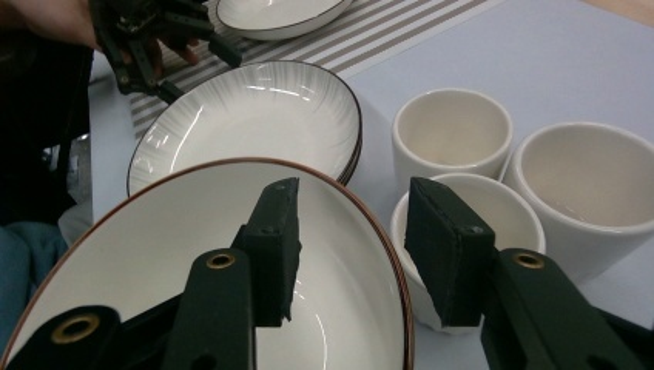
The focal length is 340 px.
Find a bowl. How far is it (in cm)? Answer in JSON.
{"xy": [275, 110], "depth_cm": 29.9}
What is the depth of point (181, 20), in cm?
33.4
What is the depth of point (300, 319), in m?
0.17
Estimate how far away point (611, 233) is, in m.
0.13
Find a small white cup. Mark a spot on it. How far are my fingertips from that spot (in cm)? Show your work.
Where the fingertips would meet: at (352, 204), depth ≈ 11.2 cm
Small white cup: at (580, 170), depth ≈ 17.8 cm
Forward = object depth - fingertip depth = 17.8 - 11.2 = 6.6 cm
Right of the fingertips ≈ 12.8 cm
Down from the fingertips ≈ -1.4 cm
Distance = √(forward² + right² + down²) = √(6.6² + 12.8² + (-1.4)²) = 14.5 cm
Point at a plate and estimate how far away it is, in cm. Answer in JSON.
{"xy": [121, 272], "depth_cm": 12.8}
